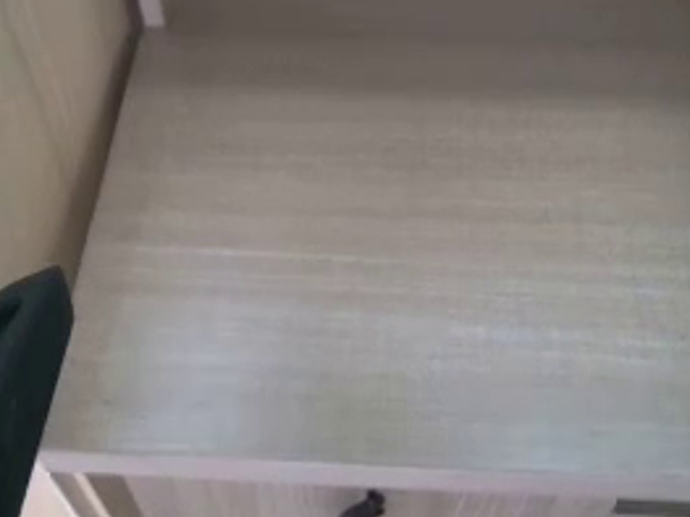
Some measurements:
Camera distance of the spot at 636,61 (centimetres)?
Around 62.3 centimetres.
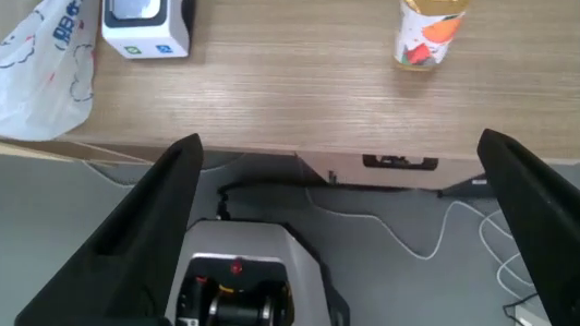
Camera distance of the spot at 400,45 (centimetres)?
Around 37.9 centimetres.
